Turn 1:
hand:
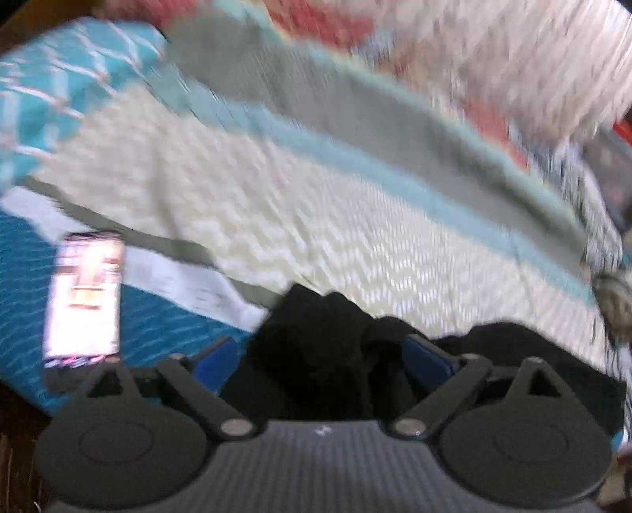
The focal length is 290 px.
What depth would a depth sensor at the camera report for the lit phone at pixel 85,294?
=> about 19.6 centimetres
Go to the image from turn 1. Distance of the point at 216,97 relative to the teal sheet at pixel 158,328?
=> about 44.9 centimetres
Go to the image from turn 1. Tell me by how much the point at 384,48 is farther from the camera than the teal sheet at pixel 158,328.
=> about 54.6 centimetres
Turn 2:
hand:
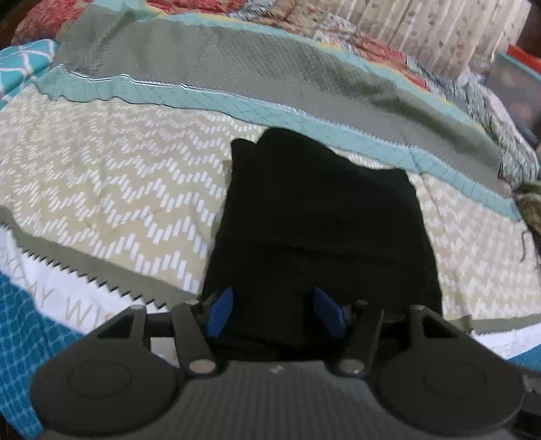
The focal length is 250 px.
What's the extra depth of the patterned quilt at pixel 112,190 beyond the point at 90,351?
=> about 14.9 centimetres
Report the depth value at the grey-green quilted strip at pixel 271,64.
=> about 45.8 centimetres
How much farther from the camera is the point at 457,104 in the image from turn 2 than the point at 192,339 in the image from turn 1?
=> 46.0 centimetres
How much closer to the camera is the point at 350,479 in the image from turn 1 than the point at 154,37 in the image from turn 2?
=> 35.0 centimetres
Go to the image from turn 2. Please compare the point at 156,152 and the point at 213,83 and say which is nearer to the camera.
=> the point at 156,152
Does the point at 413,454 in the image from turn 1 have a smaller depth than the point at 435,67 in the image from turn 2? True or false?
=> true
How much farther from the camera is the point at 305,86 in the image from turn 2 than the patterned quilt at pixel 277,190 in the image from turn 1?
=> 10.5 centimetres
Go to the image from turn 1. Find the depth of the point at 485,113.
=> about 89.8 centimetres
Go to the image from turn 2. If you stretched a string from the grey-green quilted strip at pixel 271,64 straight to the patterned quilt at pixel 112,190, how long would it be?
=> about 43.6 centimetres
